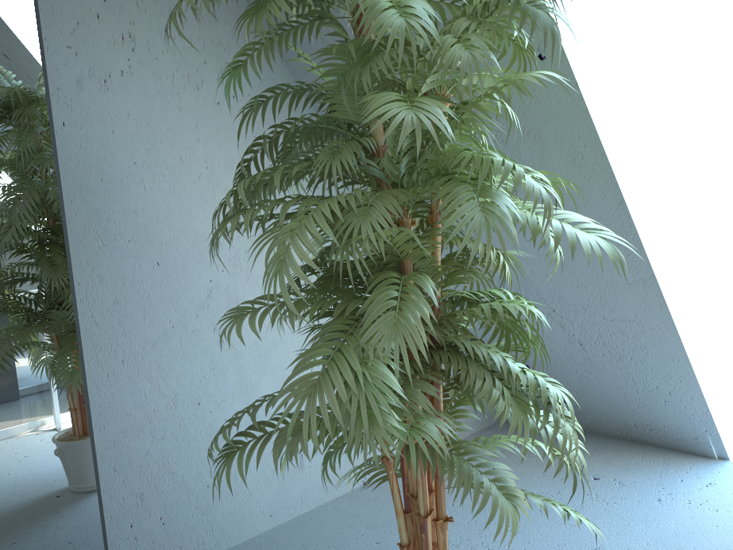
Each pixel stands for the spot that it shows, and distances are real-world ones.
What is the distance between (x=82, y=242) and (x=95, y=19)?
0.70 metres

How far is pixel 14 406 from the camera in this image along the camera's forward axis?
2.07 meters

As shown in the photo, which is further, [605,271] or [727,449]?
[727,449]

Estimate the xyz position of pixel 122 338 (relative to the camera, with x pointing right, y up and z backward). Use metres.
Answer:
(-0.80, -0.21, -2.29)

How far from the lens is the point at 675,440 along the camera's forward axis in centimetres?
314

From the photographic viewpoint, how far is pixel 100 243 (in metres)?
2.23

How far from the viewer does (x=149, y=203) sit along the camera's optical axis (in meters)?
2.34

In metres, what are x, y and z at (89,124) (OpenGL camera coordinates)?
(-0.87, 0.47, -2.20)

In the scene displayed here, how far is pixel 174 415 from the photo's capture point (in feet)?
7.96

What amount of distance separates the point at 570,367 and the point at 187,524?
5.78 ft

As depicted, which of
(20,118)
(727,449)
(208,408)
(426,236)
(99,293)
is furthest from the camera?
(727,449)

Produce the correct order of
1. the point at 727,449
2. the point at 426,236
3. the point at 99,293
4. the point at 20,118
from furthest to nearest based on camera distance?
the point at 727,449, the point at 99,293, the point at 20,118, the point at 426,236

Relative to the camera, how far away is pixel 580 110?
7.04 ft

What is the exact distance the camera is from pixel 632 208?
2.34 meters

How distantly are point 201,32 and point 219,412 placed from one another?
1353mm

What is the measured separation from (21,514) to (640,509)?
2140mm

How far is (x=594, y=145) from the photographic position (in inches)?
87.0

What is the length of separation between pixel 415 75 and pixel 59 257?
130cm

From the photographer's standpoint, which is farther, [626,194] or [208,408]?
[208,408]

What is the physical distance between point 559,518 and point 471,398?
1229mm

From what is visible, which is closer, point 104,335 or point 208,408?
point 104,335

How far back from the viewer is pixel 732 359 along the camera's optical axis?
9.91 ft

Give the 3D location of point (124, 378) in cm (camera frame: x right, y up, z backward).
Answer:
(-79, -34, -230)
